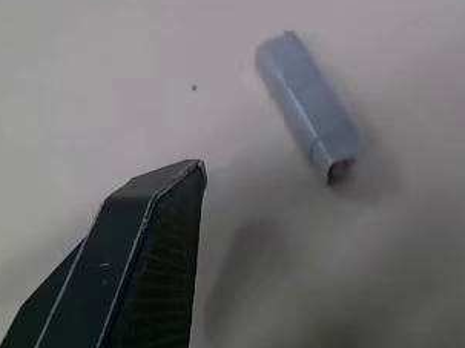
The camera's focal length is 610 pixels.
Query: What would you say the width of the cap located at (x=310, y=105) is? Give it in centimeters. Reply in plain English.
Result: A grasp on the cap located at (x=310, y=105) requires a jaw opening of about 1.2 cm.
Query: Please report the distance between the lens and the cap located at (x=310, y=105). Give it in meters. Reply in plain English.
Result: The cap located at (x=310, y=105) is at a depth of 0.123 m.
